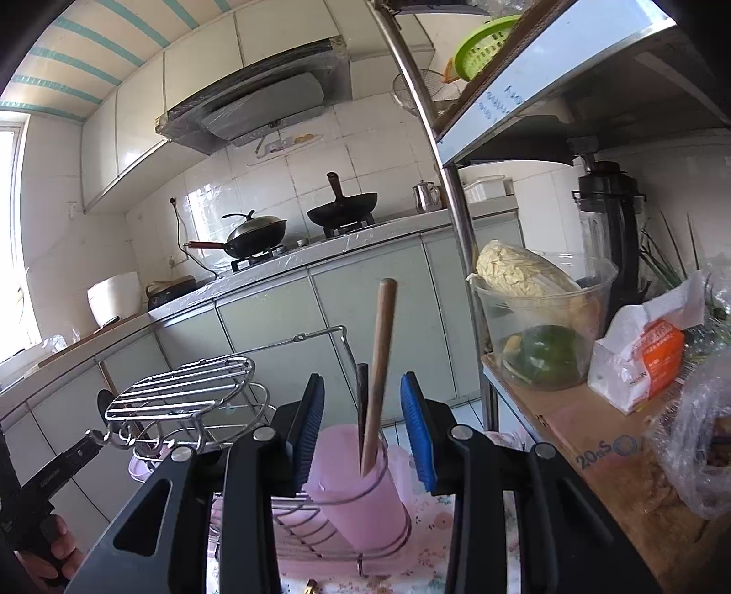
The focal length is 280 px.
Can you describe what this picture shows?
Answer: It shows a kitchen with pans on a stove under a range hood, a metal shelf of food and containers on the right, and a gripper in front of a wire rack with a pink cup.
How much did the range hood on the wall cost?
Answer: The photo can't tell that.
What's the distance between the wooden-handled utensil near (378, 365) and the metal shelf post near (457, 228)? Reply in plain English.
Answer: The wooden-handled utensil near (378, 365) and the metal shelf post near (457, 228) are 391 millimeters apart.
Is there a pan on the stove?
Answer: Yes, there is a dark pan on the stove.
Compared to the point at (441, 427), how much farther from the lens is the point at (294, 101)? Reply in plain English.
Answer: From the camera, the point at (294, 101) is more distant than the point at (441, 427) by 1021 millimeters.
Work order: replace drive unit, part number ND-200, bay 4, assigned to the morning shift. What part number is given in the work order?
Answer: The part number is ND-200.
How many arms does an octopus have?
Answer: An octopus has eight arms.
